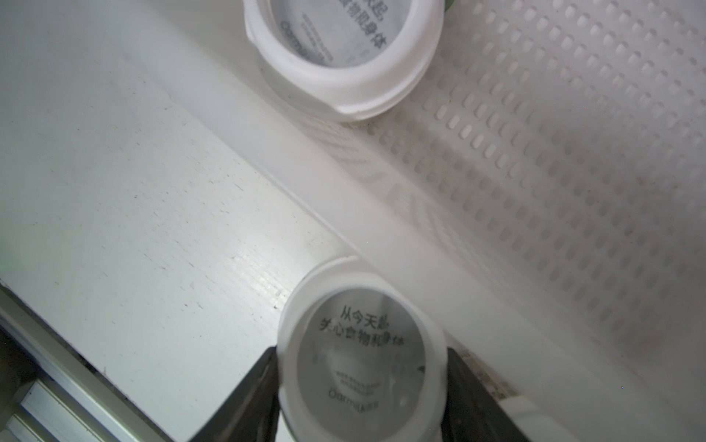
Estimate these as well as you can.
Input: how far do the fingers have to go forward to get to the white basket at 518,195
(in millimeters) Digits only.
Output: 87
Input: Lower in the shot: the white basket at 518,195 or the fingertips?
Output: the fingertips
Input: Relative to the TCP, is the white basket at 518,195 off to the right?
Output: yes
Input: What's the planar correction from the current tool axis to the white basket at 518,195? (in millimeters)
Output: 104 right, then 29 up
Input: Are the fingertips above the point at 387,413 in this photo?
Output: yes
